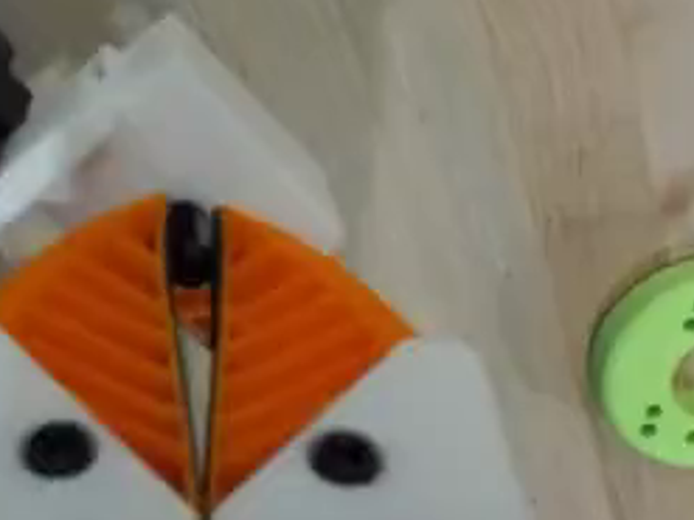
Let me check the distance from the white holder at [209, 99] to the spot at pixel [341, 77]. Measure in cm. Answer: About 19.0 cm.
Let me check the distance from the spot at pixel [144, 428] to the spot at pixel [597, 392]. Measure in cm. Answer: About 31.9 cm.
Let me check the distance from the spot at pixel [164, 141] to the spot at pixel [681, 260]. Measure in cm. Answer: About 28.7 cm.
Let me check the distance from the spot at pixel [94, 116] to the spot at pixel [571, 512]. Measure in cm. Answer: About 35.7 cm.
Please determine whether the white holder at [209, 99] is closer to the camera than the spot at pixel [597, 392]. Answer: Yes.
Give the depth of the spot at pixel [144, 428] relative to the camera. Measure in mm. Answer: About 151 mm.
